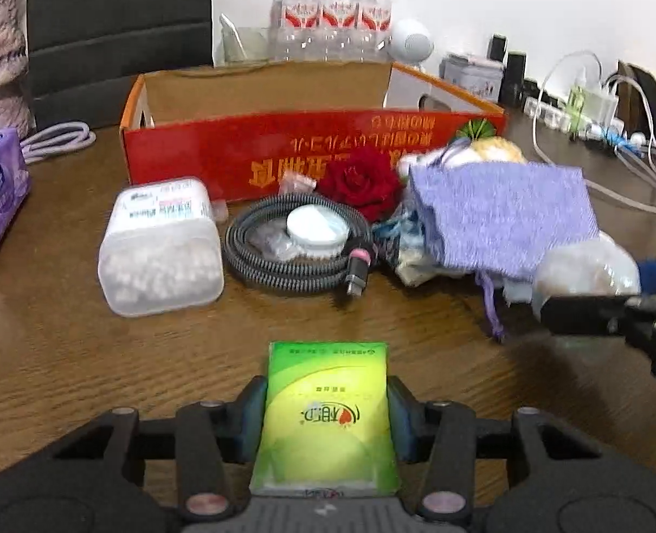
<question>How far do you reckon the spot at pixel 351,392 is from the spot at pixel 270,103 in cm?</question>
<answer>42.6 centimetres.</answer>
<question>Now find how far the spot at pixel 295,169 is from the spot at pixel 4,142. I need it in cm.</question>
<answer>25.9 centimetres.</answer>
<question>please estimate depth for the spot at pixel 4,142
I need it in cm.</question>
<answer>25.3 centimetres.</answer>
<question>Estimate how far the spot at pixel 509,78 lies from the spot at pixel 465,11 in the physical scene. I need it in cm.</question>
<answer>16.1 centimetres.</answer>
